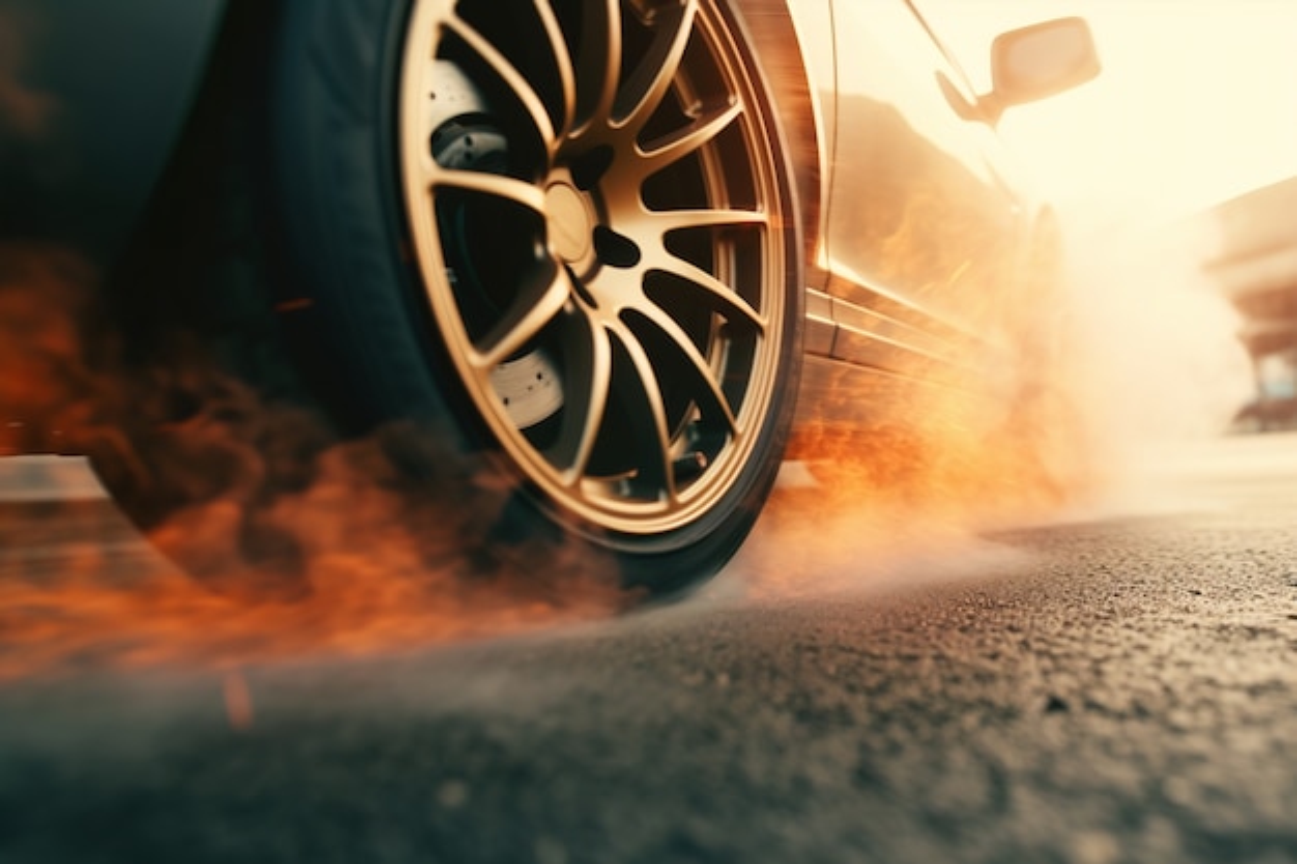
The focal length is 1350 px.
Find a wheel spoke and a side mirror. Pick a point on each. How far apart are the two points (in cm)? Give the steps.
Wheel spoke: at (653, 415), depth ≈ 111.3 cm
Side mirror: at (1039, 63), depth ≈ 205.8 cm
Difference across the image ≈ 80.5 cm
Depth difference = 205.8 - 111.3 = 94.5 cm
Distance = √(difference across the image² + depth difference²) = √(80.5² + 94.5²) = 124.1 cm
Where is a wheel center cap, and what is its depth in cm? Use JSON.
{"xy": [568, 222], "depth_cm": 111.4}
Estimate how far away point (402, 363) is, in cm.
92.1
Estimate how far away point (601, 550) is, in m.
1.026
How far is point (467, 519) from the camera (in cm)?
95.1
